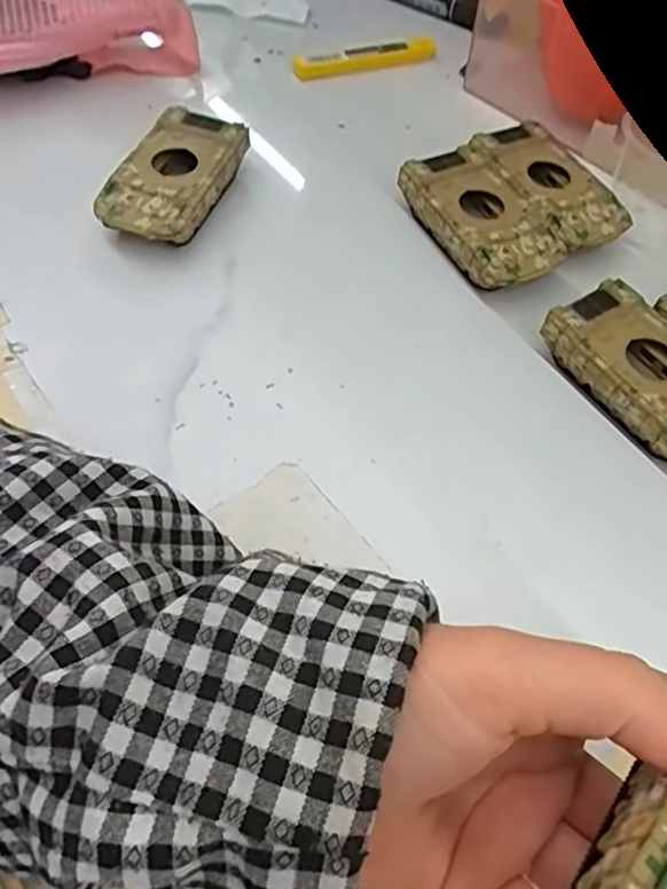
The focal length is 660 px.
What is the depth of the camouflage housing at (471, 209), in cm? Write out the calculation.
Edge pixels: (426, 158), (537, 278)
Actual span across the line of sight ≈ 8.8 cm
Apparent span = √((537 − 426)² + (278 − 158)²) = 163 px
Distance from the camera = focal length × actual span ÷ apparent span = 660 × 8.8 ÷ 163 = 35.6 cm
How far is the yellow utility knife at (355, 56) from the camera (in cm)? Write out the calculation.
Edge pixels: (292, 70), (436, 48)
Actual span across the line of sight ≈ 10.0 cm
Apparent span = √((436 − 292)² + (70 − 48)²) = 146 px
Distance from the camera = focal length × actual span ÷ apparent span = 660 × 10.0 ÷ 146 = 45.2 cm
